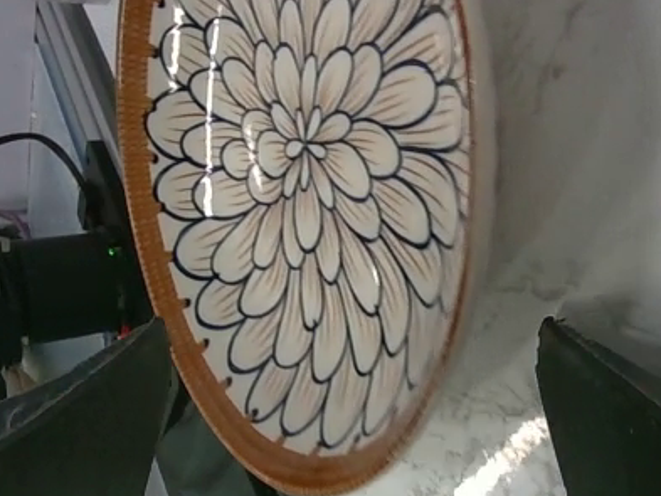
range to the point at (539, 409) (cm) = 15.6
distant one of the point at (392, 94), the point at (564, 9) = point at (392, 94)
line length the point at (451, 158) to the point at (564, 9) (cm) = 4.5
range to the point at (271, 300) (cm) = 23.5
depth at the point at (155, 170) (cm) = 26.6
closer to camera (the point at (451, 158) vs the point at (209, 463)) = point at (451, 158)
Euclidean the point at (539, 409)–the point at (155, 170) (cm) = 17.7
